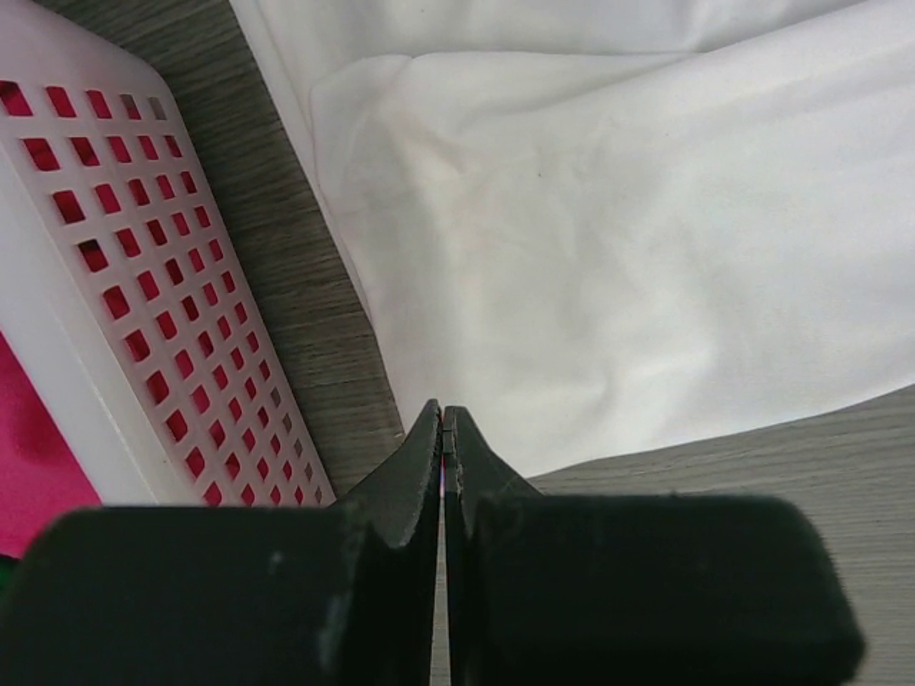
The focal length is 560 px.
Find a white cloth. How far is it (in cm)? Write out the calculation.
Pixel: (618, 253)
Edge pixels: (609, 56), (654, 448)
Span in pixels = sqrt((654 - 609)^2 + (448 - 56)^2) = 395 px
Real span: about 11.9 cm
Depth = focal length * real span / span in pixels = 560 * 11.9 / 395 = 16.9 cm
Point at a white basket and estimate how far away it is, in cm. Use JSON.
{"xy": [132, 325], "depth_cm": 12.4}
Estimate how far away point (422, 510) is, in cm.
7.9
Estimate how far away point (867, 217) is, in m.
0.148
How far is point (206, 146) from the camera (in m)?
0.182
